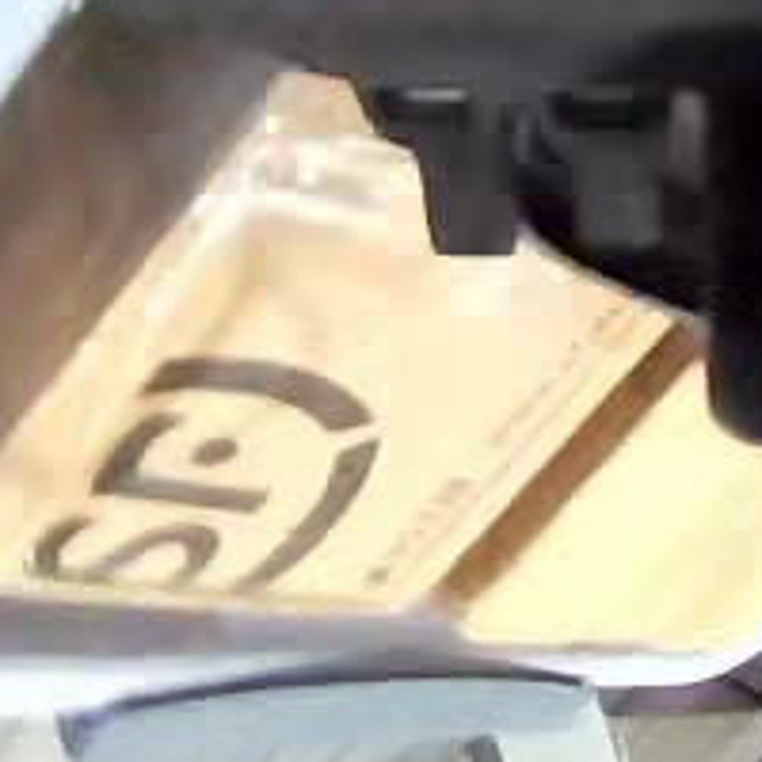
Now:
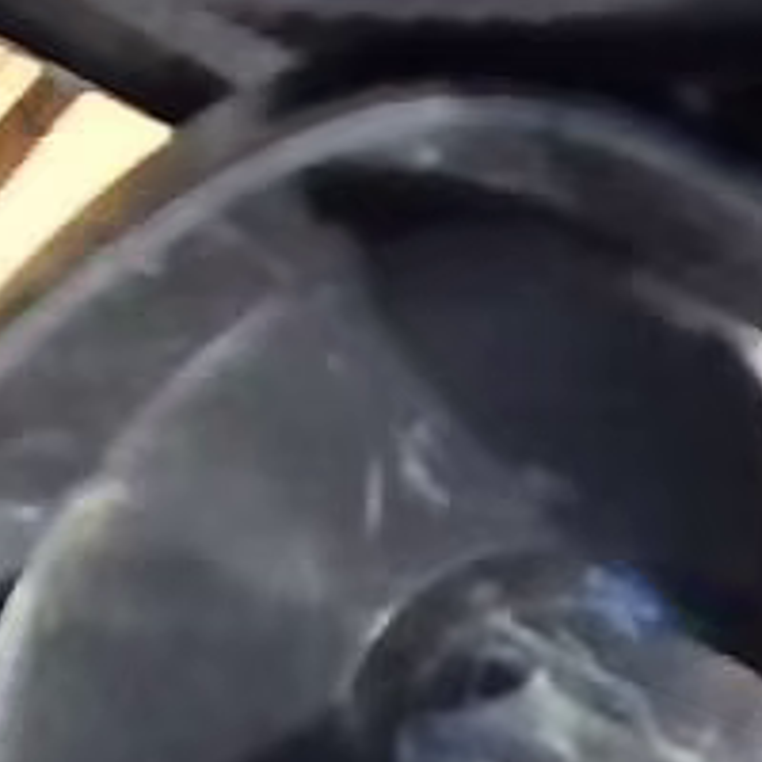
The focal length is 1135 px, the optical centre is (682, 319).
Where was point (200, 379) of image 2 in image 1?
out of view
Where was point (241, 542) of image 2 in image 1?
out of view
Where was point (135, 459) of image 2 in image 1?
out of view
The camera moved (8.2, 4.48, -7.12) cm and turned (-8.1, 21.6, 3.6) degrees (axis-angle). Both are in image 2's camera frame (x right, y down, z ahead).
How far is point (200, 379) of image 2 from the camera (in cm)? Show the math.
Same point in image 1: out of view, so can't triangulate
Depth by eye ≈ 8.4 cm
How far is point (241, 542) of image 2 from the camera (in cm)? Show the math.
Same point in image 1: out of view, so can't triangulate
Depth by eye ≈ 8.7 cm
